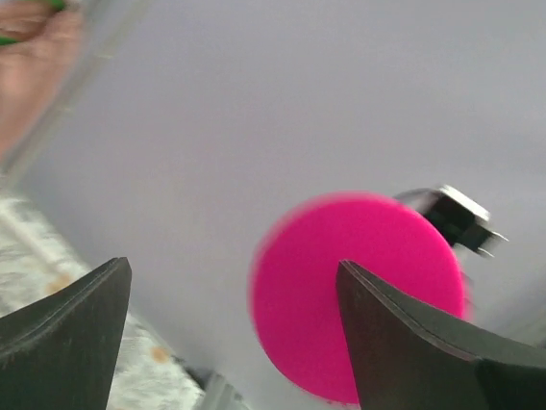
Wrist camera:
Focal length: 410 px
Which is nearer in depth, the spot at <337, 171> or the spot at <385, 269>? Of the spot at <385, 269> and the spot at <337, 171>, the one nearer the lens is the spot at <385, 269>.
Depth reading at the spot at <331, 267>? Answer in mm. The distance from the camera to the spot at <331, 267> comes out to 154mm.
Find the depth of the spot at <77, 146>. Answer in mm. The estimated depth of the spot at <77, 146> from the camera is 882mm.
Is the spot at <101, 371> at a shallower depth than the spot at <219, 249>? yes
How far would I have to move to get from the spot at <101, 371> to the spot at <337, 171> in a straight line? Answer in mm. The straight-line distance between the spot at <101, 371> and the spot at <337, 171> is 723mm.
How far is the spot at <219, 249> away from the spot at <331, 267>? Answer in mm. The real-world distance between the spot at <219, 249> and the spot at <331, 267> is approximately 737mm.
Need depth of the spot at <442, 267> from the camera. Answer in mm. Seen from the camera, the spot at <442, 267> lies at a depth of 150mm.
